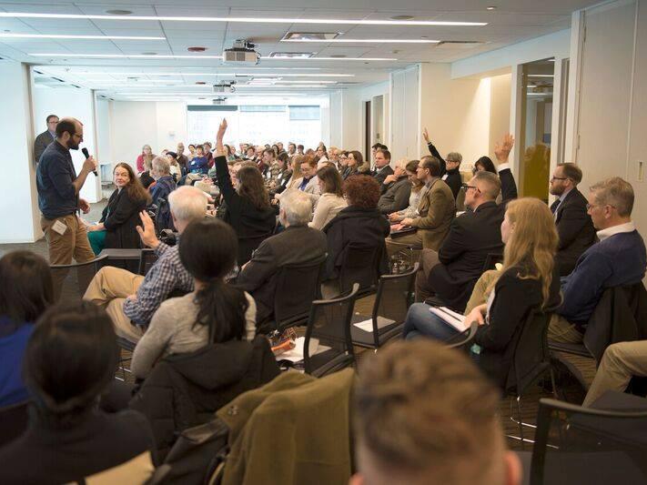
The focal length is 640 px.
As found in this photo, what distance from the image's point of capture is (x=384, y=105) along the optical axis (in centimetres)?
1725

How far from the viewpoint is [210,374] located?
2039 millimetres

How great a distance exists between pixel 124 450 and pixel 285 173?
30.0 feet

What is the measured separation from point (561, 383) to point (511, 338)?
1.35 m

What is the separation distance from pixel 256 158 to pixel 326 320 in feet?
39.9

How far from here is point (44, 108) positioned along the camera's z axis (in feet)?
53.0

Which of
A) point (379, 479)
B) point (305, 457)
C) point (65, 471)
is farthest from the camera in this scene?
point (305, 457)

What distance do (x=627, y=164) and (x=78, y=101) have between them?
14.4 m

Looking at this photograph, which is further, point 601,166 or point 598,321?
point 601,166

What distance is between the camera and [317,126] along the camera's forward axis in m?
27.0

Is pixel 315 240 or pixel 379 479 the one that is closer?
pixel 379 479

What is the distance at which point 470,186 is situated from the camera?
474 cm

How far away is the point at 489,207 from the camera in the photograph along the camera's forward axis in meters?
4.58

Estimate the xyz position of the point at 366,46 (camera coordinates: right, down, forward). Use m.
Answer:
(0.66, -3.02, 9.83)

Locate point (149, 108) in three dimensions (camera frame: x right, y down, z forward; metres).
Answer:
(-6.79, -5.23, 24.80)

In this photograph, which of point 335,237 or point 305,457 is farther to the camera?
point 335,237

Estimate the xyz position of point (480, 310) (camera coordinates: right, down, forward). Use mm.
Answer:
(813, 355, 3310)

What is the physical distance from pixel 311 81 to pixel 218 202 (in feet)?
31.2

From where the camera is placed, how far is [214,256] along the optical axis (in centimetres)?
228

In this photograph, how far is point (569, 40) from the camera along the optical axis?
27.0 feet

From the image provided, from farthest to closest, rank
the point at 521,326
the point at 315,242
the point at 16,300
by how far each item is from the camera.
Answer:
the point at 315,242 → the point at 521,326 → the point at 16,300

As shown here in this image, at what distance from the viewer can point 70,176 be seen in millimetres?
6164

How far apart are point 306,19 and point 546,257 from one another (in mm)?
5167
